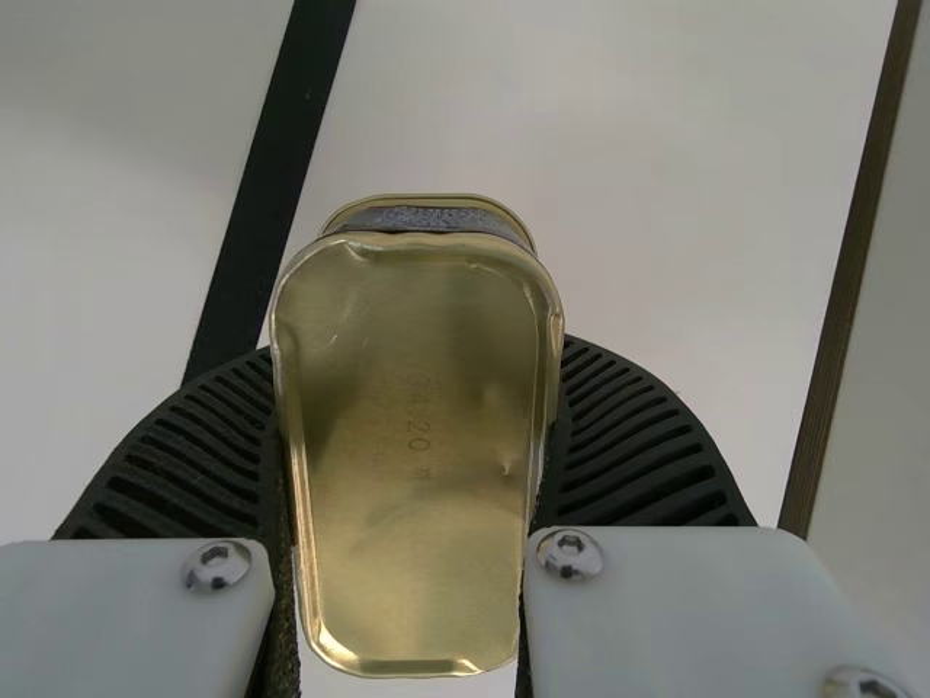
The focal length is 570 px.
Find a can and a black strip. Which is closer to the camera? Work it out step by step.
Can: at (414, 452), depth ≈ 9.7 cm
Black strip: at (263, 218), depth ≈ 24.3 cm
Depths: 9.7 < 24.3
Closer to the camera: can
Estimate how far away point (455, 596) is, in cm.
10.5
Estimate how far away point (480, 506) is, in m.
0.100
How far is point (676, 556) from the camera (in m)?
0.063
